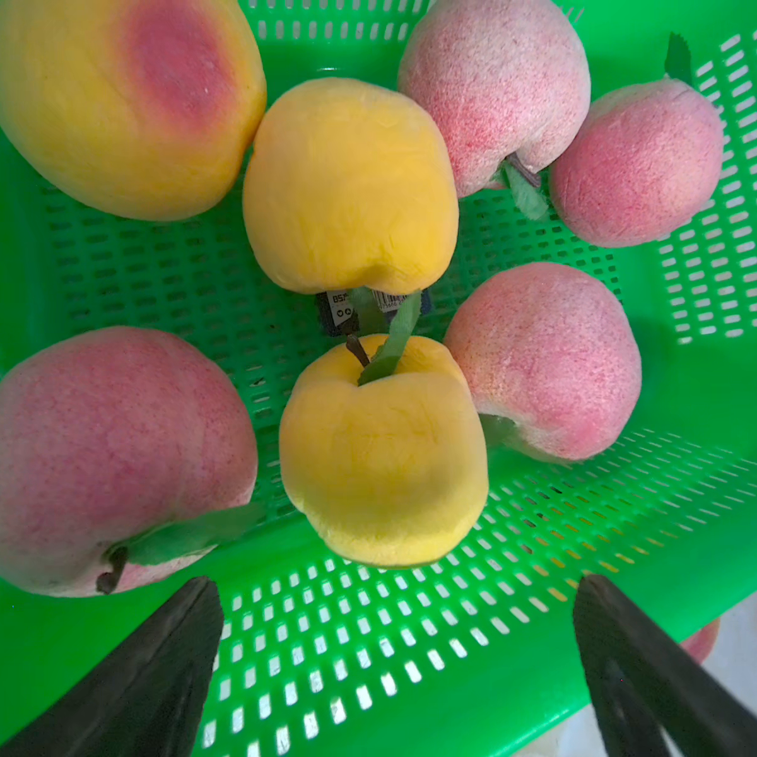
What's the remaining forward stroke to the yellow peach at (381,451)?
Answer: About 30 millimetres.
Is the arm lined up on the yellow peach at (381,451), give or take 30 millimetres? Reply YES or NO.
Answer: YES.
